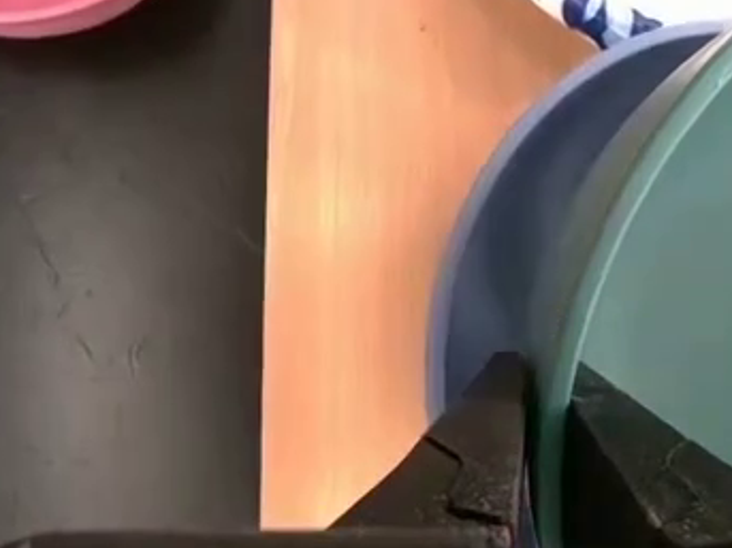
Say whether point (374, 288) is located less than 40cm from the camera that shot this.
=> Yes
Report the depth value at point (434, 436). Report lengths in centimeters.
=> Approximately 7.6cm
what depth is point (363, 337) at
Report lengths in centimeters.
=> Approximately 18.8cm
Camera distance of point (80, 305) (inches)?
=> Approximately 12.8in
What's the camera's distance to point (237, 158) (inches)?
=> Approximately 13.4in
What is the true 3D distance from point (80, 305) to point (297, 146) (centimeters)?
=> Approximately 17.7cm
